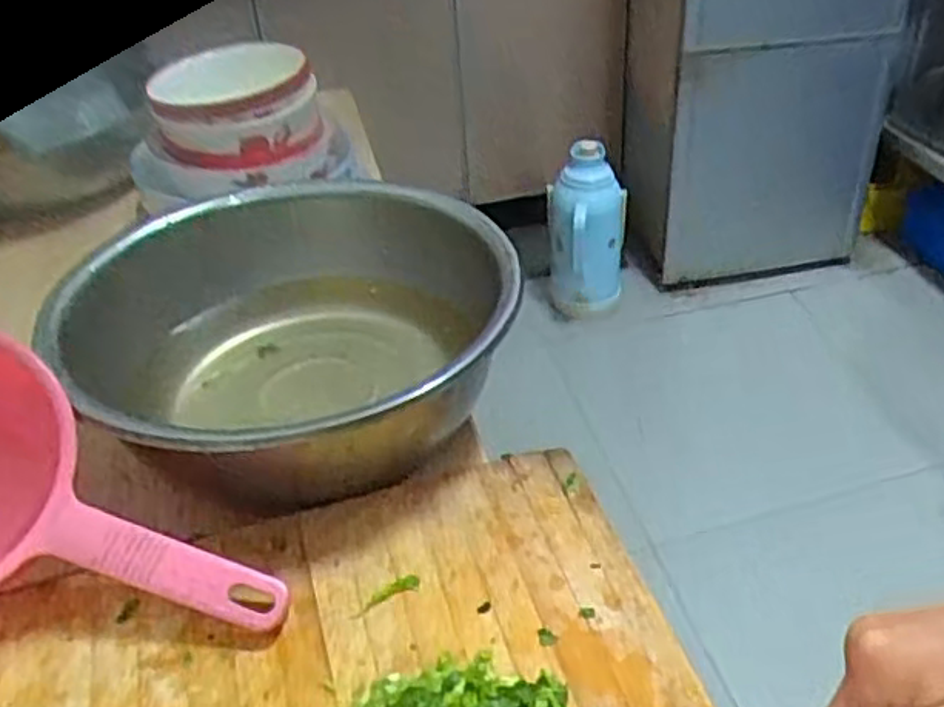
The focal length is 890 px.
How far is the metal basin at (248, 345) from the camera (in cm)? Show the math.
Edge pixels: (61, 385), (522, 269)
Real size ≈ 31.6 cm
Size in the image = sqrt((522 - 61)^2 + (385 - 269)^2) = 475 px
Distance from the camera = focal length * real size / size in the image = 890 * 31.6 / 475 = 59.2 cm
